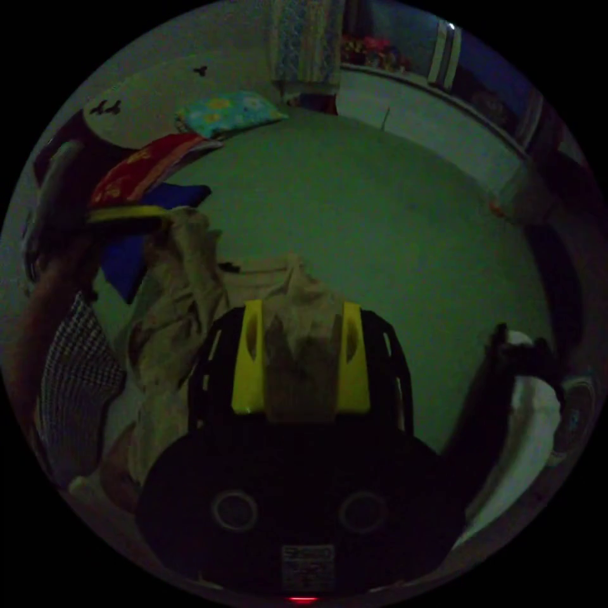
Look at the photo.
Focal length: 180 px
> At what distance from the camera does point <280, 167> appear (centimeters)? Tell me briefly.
Point <280, 167> sits about 44.4 centimetres away.
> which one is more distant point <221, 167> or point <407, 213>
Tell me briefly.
The farther one is point <221, 167>.
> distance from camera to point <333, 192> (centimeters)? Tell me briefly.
37.8 centimetres from the camera.
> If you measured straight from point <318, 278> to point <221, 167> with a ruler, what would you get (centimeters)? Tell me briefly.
Estimated: 58.8 centimetres.
